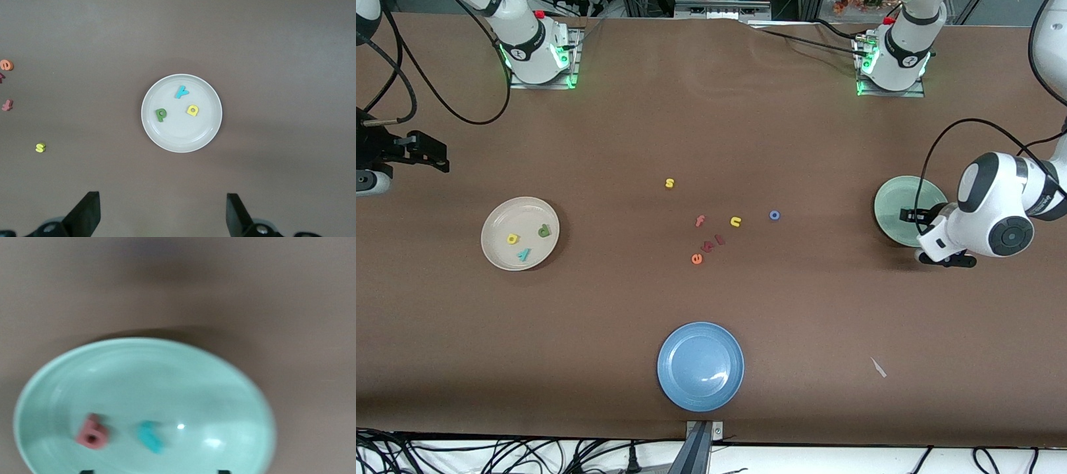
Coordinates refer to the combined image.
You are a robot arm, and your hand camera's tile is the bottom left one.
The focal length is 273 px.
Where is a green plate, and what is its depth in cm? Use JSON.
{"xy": [158, 375], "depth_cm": 20.4}
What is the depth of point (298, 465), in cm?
27.0
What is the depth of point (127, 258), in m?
0.166
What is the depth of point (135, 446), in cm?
24.3
